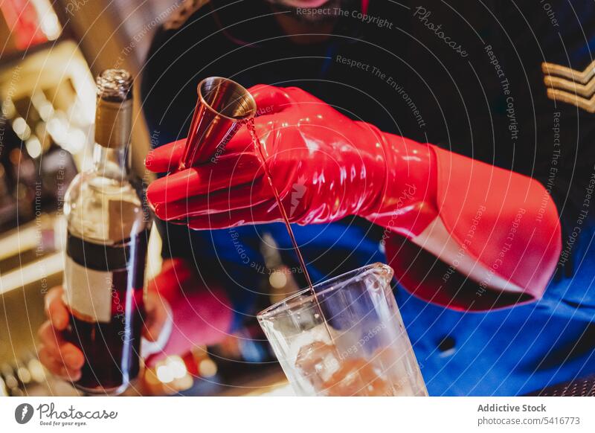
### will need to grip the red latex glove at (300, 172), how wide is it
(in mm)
Around 100 mm.

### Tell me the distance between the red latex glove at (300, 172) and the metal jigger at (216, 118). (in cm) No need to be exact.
Around 8 cm.

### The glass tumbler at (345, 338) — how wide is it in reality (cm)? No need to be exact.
Around 10 cm.

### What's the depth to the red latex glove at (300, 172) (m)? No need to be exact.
Around 0.60 m.

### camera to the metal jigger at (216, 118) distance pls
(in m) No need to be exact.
Around 0.56 m.

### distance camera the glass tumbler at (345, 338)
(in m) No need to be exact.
Around 0.49 m.

